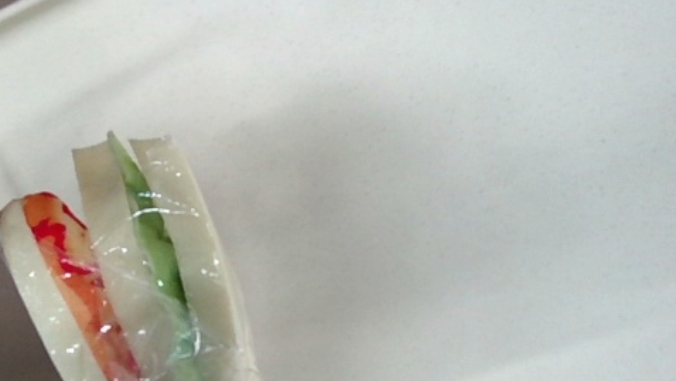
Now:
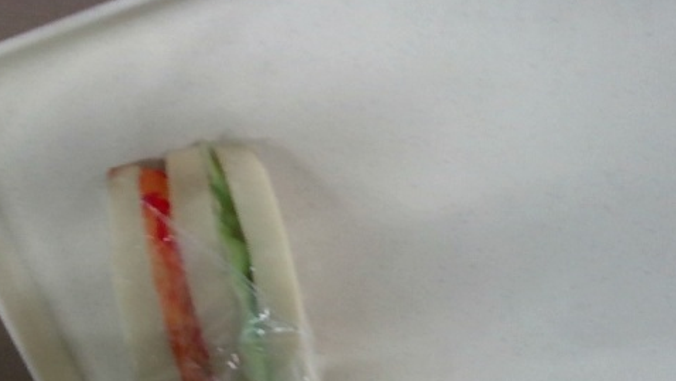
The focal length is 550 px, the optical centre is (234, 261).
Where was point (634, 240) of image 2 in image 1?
[527, 147]
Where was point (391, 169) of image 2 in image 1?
[311, 100]
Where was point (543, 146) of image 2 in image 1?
[437, 70]
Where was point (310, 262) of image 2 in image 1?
[253, 187]
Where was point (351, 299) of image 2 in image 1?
[292, 217]
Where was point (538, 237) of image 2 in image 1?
[444, 150]
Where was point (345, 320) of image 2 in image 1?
[289, 237]
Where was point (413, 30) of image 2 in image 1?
out of view
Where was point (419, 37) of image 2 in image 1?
out of view
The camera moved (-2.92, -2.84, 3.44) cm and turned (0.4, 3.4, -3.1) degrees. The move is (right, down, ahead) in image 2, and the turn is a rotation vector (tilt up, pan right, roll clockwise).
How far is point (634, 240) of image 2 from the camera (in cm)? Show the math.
In image 1: (527, 147)
Lens distortion: small
With the camera's turn undone = (527, 147) rotated by (-0.4, -3.4, 3.1) degrees = (491, 169)
Parallax in x = 491 - 634 = -143 px
Pixels from centre = 491 - 234 = 257 px
Depth = (focal length * move right - pixels from centre * move ahead) / parallax = (550 * (-2.92) - 257 * 3.44) / (-143) = (-1606 - 884.08) / (-143) = -2490.08 / (-143) = 17.4 cm
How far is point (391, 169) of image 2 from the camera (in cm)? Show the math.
In image 1: (311, 100)
Lens distortion: small
With the camera's turn undone = (311, 100) rotated by (-0.4, -3.4, 3.1) degrees = (286, 109)
Parallax in x = 286 - 391 = -105 px
Pixels from centre = 286 - 234 = 52 px
Depth = (focal length * move right - pixels from centre * move ahead) / parallax = (550 * (-2.92) - 52 * 3.44) / (-105) = (-1606 - 178.88) / (-105) = -1784.88 / (-105) = 17.0 cm
